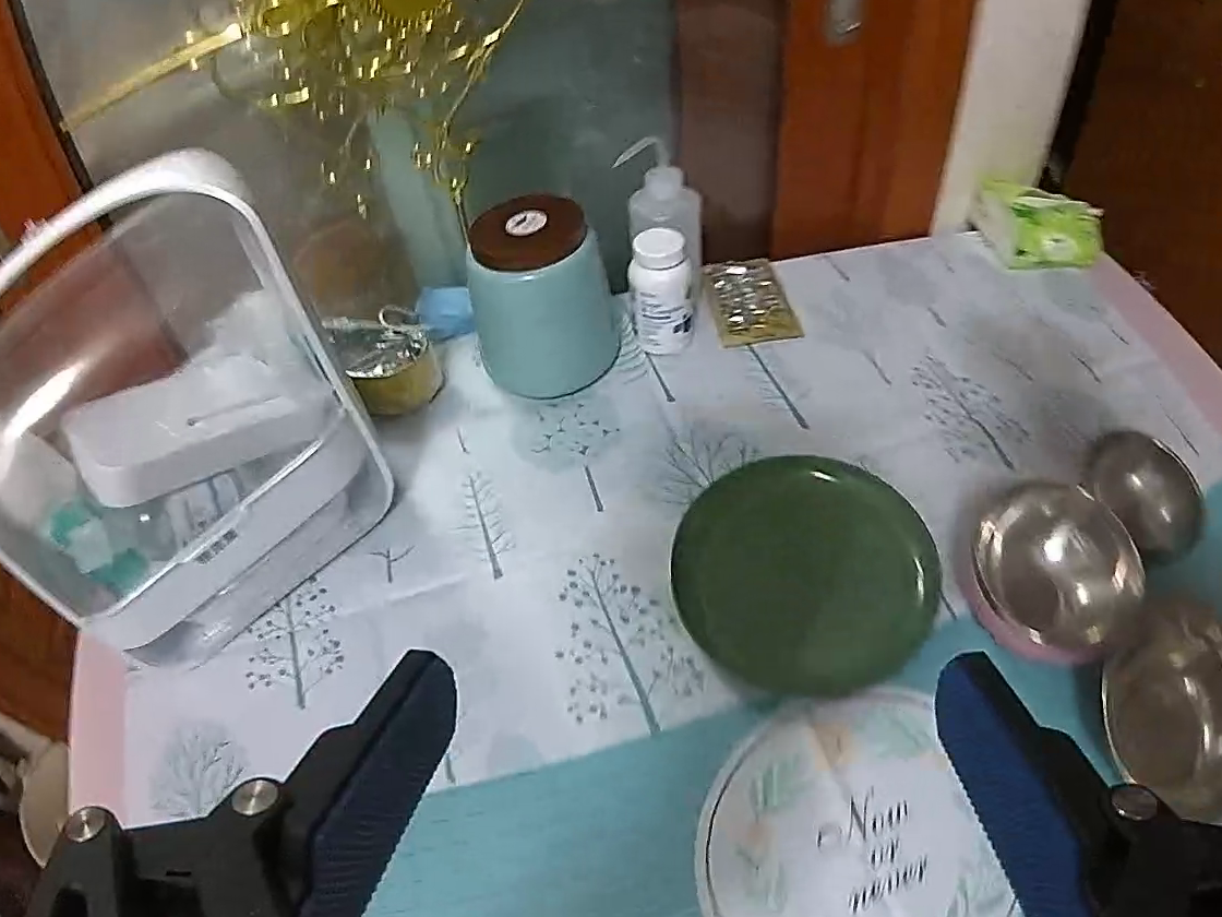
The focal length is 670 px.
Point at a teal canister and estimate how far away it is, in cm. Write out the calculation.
Position in the image: (547, 304)
Endpoints: (472, 309), (607, 283)
Size in pixels = sqrt((607 - 472)^2 + (309 - 283)^2) = 137 px
Real size: about 10.1 cm
Depth = focal length * real size / size in pixels = 670 * 10.1 / 137 = 49.4 cm
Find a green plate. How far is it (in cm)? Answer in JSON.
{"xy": [805, 576], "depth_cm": 43.4}
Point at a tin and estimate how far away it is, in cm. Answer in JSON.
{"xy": [394, 369], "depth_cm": 49.0}
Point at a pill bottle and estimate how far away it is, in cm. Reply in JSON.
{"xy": [663, 287], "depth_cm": 50.0}
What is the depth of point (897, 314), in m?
0.590
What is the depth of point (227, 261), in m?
0.289
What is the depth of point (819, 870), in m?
0.330
